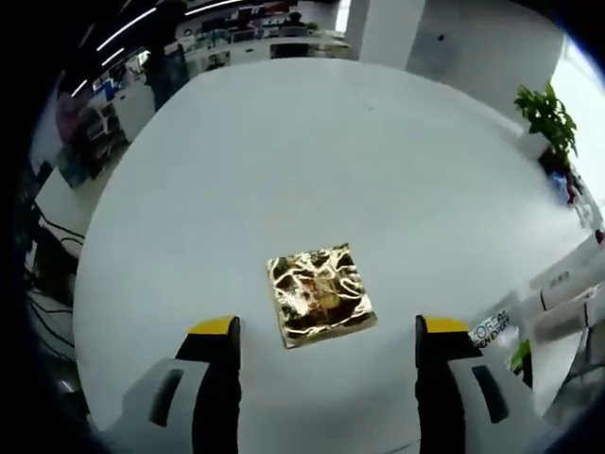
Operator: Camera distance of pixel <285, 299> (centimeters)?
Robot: 12.9 cm
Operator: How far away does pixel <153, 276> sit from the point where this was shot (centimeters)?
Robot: 12.3 cm
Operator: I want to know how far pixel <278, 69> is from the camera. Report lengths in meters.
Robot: 0.436 m
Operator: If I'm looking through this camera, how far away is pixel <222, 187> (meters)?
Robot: 0.176 m
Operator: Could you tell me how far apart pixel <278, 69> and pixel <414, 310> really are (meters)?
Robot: 0.654 m
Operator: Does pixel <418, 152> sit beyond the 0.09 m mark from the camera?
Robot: Yes
